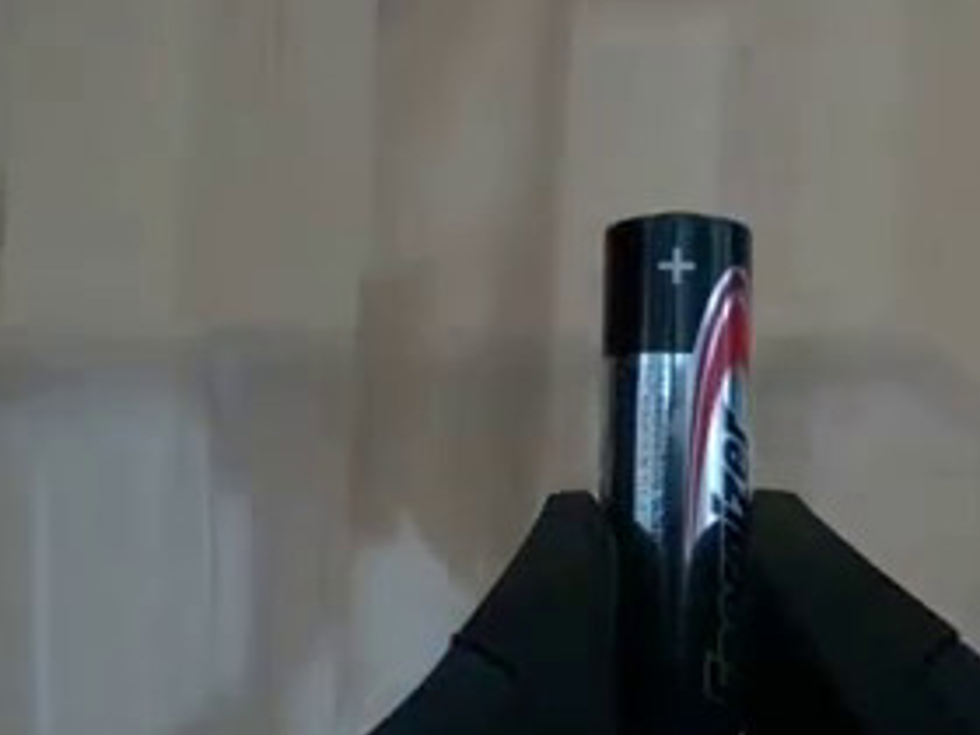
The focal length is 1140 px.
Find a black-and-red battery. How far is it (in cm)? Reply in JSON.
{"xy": [673, 481], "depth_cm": 9.4}
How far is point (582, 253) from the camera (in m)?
0.300
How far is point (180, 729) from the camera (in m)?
0.291
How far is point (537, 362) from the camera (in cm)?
29.8
